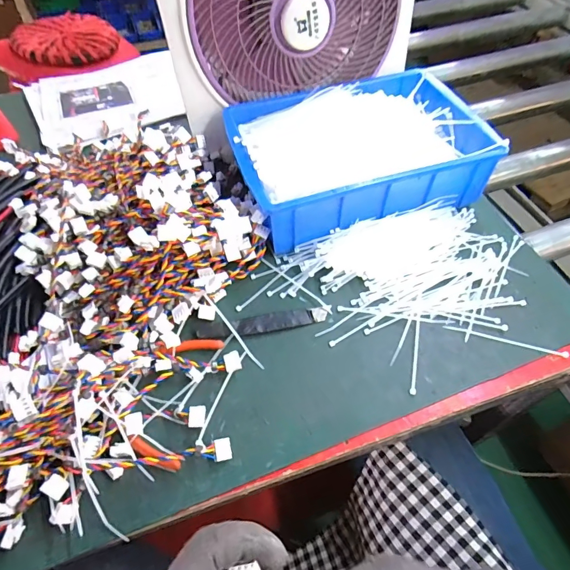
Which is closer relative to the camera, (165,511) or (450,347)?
(165,511)

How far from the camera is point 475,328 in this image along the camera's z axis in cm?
41.8

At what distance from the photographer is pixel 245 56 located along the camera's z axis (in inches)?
19.48

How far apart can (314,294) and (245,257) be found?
0.088m

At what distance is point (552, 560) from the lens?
911 millimetres

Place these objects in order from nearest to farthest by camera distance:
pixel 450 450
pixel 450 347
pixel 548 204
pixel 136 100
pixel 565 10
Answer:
pixel 450 347 → pixel 450 450 → pixel 136 100 → pixel 565 10 → pixel 548 204

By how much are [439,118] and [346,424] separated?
404mm

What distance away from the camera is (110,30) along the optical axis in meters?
1.256

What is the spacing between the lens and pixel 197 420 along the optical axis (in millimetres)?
358

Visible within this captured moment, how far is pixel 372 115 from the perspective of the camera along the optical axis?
20.93 inches

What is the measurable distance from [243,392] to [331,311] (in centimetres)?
12.6

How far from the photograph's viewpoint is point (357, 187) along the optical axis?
0.432 meters

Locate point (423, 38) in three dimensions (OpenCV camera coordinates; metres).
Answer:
(0.320, -0.573, 0.933)

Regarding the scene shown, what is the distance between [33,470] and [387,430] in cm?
29.7

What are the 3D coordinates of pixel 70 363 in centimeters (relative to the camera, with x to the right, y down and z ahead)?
(-19.5, 7.1, 36.5)

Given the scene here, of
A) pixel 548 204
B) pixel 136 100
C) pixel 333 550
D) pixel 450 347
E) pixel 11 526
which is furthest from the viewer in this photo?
pixel 548 204

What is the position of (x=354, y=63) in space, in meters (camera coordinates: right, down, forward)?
(0.091, -0.291, 0.528)

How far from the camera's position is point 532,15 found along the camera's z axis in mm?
938

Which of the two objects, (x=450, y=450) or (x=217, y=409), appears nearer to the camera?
(x=217, y=409)

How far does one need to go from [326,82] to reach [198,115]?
0.174 metres

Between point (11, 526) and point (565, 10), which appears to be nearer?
point (11, 526)

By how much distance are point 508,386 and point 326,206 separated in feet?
0.838

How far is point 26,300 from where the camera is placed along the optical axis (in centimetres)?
42.2
